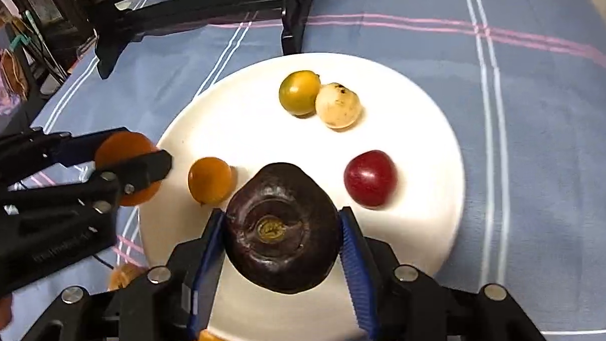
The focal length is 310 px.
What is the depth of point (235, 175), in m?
0.26
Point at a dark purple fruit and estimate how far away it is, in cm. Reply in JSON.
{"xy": [282, 231], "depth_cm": 10.1}
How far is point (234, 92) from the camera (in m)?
0.30
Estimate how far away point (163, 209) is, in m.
0.25
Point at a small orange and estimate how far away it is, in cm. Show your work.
Location: (210, 180)
Edges: (199, 204), (222, 160)
Span in the image = sqrt((222 - 199)**2 + (204 - 160)**2) = 50 px
Physical span ~ 4.1 cm
Depth = focal length * physical span / span in the image = 310 * 4.1 / 50 = 25.4 cm
